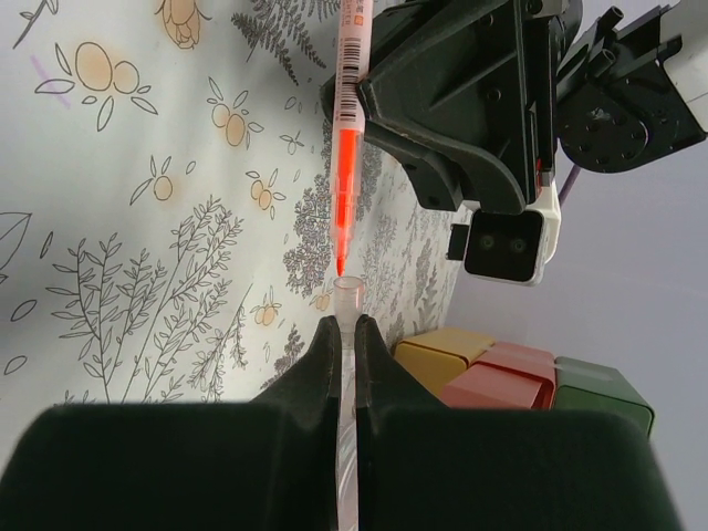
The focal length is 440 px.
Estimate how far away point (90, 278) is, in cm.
13.4
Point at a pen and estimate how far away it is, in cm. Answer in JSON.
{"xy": [355, 72], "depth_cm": 12.9}
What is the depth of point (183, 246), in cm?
16.6
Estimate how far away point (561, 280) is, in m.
0.62
